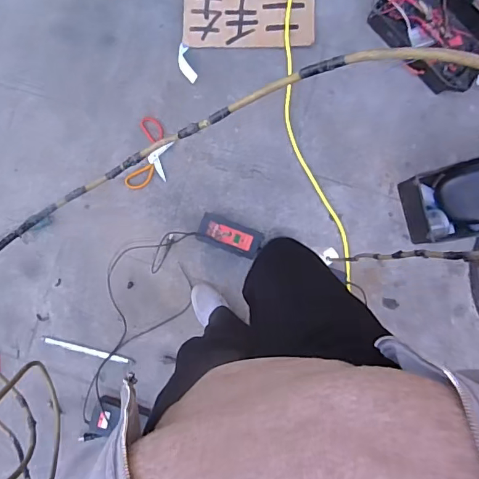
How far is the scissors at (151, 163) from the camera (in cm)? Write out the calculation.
Edges: (156, 117), (135, 190)
True size across the line of sight ≈ 22.8 cm
Size in the image = √((156 − 135)² + (190 − 117)²) = 76 px
Focal length ≈ 450 px
Depth = focal length × true size / size in the image = 450 × 22.8 / 76 = 135.0 cm
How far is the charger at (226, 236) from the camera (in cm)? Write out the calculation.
Edges: (200, 222), (261, 247)
True size across the line of sight ≈ 18.9 cm
Size in the image = √((261 − 200)² + (247 − 222)²) = 66 px
Depth = focal length × true size / size in the image = 450 × 18.9 / 66 = 128.9 cm
